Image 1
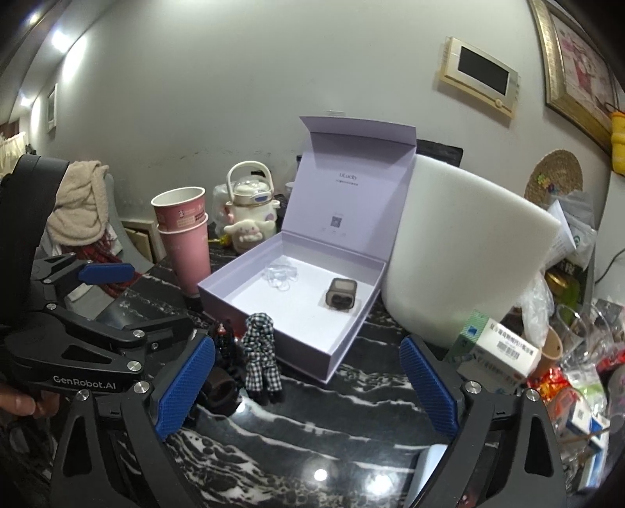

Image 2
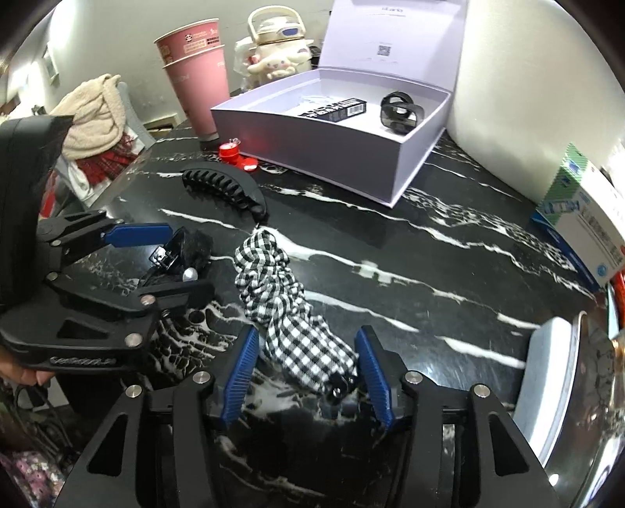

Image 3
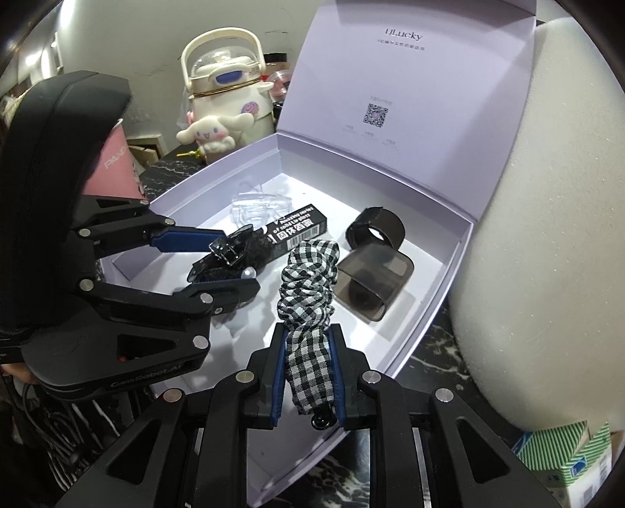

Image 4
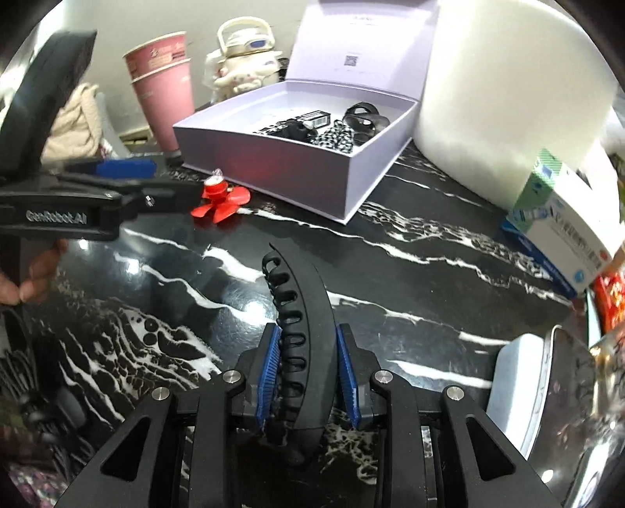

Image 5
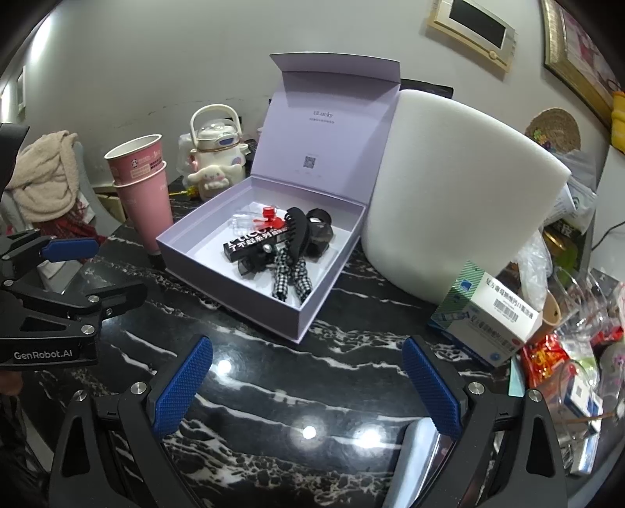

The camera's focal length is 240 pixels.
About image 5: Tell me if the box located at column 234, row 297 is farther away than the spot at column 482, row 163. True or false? True.
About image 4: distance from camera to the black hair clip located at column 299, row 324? Maybe 4.7 in.
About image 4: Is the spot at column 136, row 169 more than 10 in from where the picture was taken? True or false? False.
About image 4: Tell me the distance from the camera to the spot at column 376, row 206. The depth is 7.7 in.
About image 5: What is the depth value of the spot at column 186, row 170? 16.6 in, roughly.
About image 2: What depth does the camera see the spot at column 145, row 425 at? Depth: 2.0 in.
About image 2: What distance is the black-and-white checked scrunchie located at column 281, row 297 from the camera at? Roughly 4.6 in.
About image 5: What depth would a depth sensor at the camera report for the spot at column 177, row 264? Approximately 11.1 in.
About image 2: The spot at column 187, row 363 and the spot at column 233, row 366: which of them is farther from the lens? My answer is the spot at column 187, row 363.
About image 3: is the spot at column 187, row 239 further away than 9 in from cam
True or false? False.
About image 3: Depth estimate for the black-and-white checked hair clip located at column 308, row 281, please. I'd estimate 4.4 in.
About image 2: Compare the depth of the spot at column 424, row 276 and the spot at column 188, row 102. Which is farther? The spot at column 188, row 102 is the farther one.
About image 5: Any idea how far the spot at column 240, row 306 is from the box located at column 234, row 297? My estimate is 0.6 in.
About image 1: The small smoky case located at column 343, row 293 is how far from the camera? It's roughly 14.3 in from the lens.
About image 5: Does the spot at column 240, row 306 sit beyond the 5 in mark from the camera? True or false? True.
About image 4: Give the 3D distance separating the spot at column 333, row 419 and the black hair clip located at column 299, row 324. About 2.1 in.
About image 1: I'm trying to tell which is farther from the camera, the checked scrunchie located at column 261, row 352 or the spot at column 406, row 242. Probably the spot at column 406, row 242.
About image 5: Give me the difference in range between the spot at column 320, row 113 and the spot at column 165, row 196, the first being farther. It's 2.0 in deeper.
